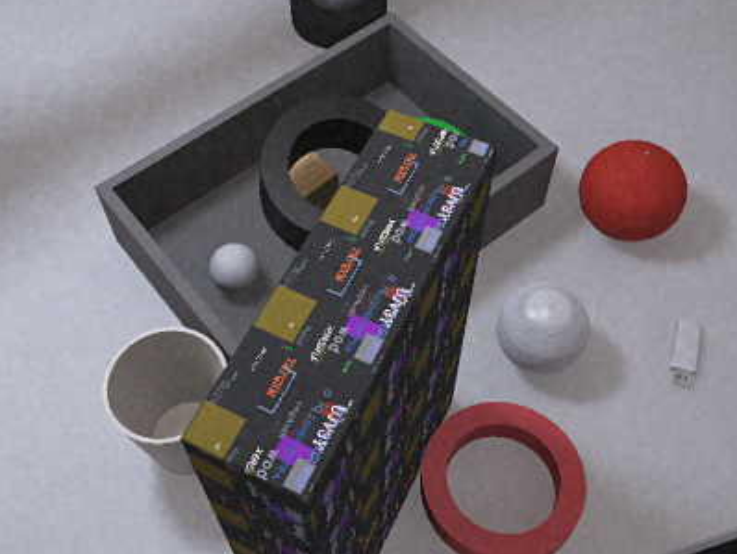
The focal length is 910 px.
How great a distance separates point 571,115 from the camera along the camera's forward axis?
821mm

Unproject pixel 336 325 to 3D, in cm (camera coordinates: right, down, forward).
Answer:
(-1.4, 2.0, 37.8)

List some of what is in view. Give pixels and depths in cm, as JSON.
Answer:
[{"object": "cup", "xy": [162, 390], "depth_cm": 64.8}, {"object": "box", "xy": [347, 375], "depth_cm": 36.6}, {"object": "ball", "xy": [234, 267], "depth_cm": 69.1}]

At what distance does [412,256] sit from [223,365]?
0.765 feet

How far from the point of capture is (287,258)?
2.423ft

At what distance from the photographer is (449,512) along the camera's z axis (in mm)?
609

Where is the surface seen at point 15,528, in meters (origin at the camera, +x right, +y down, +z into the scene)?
(-0.246, 0.176, 0.625)

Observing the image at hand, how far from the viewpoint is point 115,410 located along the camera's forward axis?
1.919ft

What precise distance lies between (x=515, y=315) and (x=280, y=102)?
270 millimetres

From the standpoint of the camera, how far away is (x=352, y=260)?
395mm

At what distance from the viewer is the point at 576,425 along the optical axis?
0.667 metres

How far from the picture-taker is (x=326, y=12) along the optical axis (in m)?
0.845

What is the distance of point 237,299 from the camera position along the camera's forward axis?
0.718 meters
